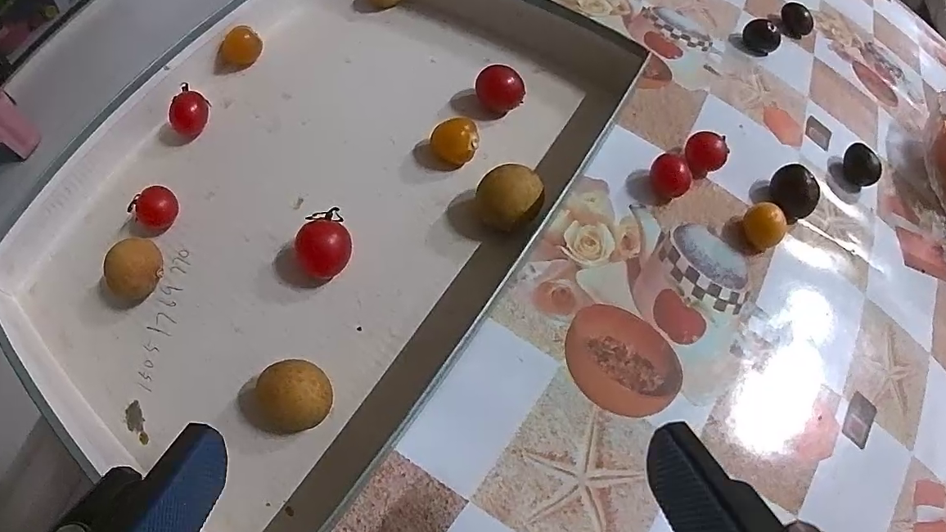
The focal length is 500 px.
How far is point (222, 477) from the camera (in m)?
0.10
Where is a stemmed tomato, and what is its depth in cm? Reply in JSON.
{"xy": [323, 249], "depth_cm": 18.4}
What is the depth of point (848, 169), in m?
0.22
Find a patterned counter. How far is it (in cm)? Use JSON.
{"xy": [817, 382], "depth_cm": 18.1}
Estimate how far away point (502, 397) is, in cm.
18.5
